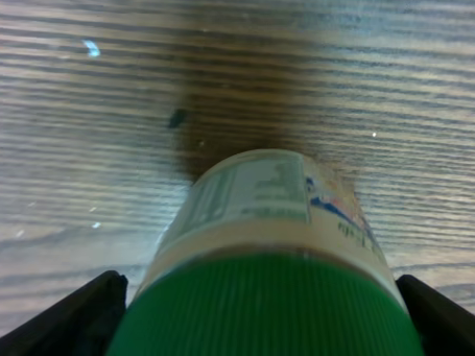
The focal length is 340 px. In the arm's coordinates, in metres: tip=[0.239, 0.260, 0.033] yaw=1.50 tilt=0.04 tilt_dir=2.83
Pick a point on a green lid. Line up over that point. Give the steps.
Green lid: pixel (260, 304)
Going straight down, the gripper lands at: (266, 218)
Gap right in the image ~ -0.001 m
Gap up in the image ~ 0.025 m, ignoring height (the point only appears below the landing spot because of the viewpoint)
Image right, in the arm's axes = (cos(yaw), sin(yaw)) = (cos(1.50), sin(1.50)) = (0.071, 0.997)
Image up, in the arm's axes = (-sin(yaw), cos(yaw)) = (-0.997, 0.071)
Move = gap right * image right + gap up * image up = -0.001 * (0.071, 0.997) + 0.025 * (-0.997, 0.071) = (-0.025, 0.001) m
Goal = tip + move = (0.239, 0.260) + (-0.025, 0.001) = (0.214, 0.261) m
Distance to move = sqrt((-0.025)**2 + 0.001**2) = 0.025 m
Already lined up (within 0.02 m)? 0.025 >= 0.02, so no
